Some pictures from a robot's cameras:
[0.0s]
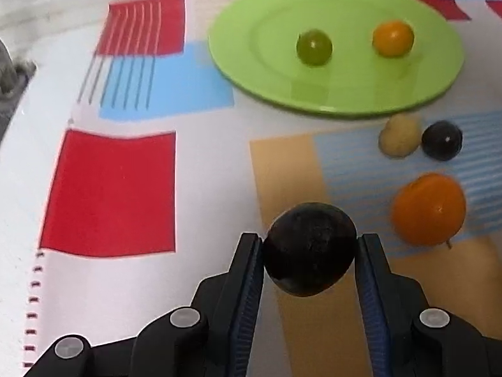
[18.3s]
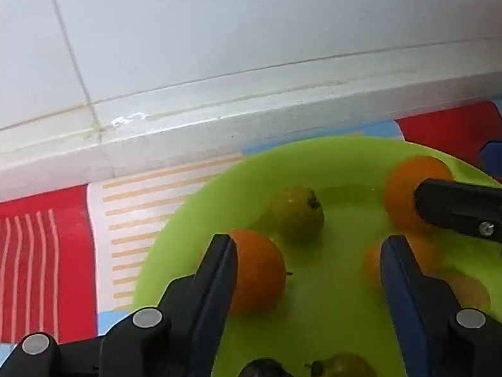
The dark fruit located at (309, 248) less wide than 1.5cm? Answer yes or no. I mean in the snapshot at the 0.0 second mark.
no
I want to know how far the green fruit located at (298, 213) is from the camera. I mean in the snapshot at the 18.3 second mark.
The camera is 19.1cm from the green fruit located at (298, 213).
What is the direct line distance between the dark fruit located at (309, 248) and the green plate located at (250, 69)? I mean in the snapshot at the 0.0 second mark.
About 20.2cm.
